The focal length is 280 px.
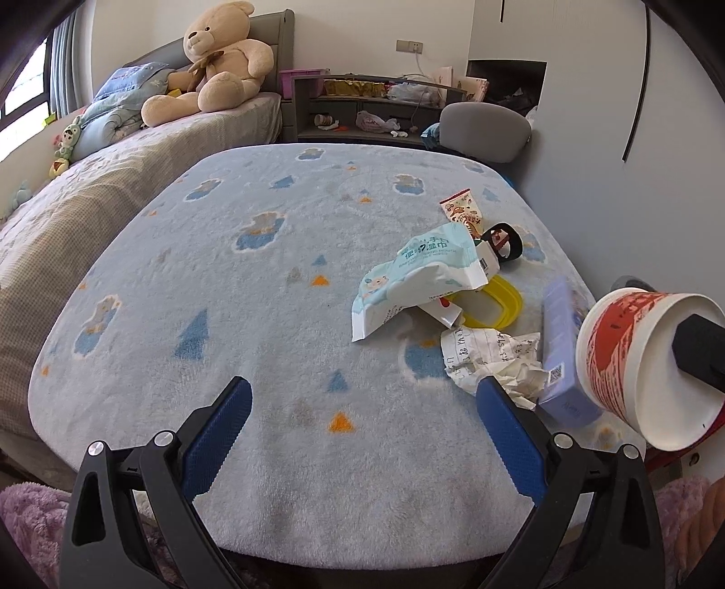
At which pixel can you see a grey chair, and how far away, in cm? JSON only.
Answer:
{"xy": [485, 132], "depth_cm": 76.3}

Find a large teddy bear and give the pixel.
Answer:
[213,59]

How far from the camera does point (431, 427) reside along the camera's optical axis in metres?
0.168

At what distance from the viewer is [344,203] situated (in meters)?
0.356

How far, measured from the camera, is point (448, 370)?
0.627 ft

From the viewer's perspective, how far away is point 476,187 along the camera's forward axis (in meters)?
0.441

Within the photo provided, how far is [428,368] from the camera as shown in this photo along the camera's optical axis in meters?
0.199

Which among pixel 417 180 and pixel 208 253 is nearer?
pixel 208 253

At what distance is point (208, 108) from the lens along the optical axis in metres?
0.796

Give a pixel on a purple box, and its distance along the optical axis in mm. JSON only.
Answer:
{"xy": [562, 358], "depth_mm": 161}

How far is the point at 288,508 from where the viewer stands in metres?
0.128

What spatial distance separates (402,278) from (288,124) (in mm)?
1586

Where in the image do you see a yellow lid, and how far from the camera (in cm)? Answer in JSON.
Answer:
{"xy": [499, 304], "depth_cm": 24.7}

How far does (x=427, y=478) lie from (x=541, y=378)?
9.6 centimetres

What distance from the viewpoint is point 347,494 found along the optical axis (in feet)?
0.448

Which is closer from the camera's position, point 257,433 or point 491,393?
point 491,393

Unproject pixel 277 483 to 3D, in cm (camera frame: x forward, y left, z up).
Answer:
(13.7, 5.2, -10.3)

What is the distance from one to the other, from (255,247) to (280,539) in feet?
0.887

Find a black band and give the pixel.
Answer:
[508, 245]

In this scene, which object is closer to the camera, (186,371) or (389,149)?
(186,371)

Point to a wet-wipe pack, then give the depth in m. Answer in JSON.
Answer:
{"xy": [422, 277], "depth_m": 0.181}

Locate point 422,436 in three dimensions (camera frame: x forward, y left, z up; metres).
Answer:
(0.164, -0.037, -0.082)

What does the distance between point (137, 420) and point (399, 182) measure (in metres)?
0.456
